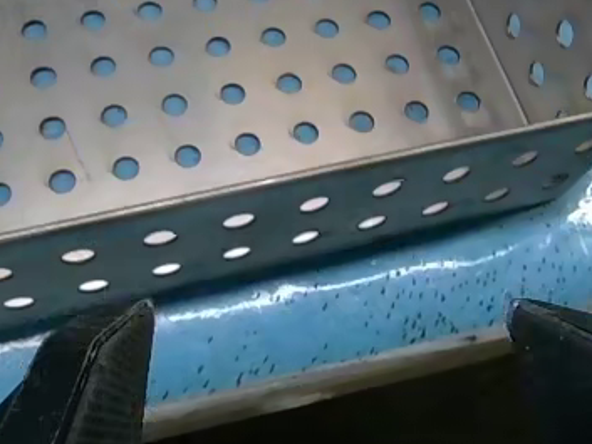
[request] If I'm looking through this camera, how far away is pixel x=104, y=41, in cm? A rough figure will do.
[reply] ~17 centimetres.
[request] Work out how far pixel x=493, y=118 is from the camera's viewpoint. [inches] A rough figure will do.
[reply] ~7 inches.
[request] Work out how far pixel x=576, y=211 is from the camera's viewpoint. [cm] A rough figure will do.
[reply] ~17 centimetres.
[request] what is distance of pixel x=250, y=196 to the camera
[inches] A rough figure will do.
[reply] ~5 inches.
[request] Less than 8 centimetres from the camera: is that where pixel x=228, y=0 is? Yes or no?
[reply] No.
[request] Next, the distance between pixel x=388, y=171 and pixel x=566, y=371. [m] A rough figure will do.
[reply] ~0.05 metres.
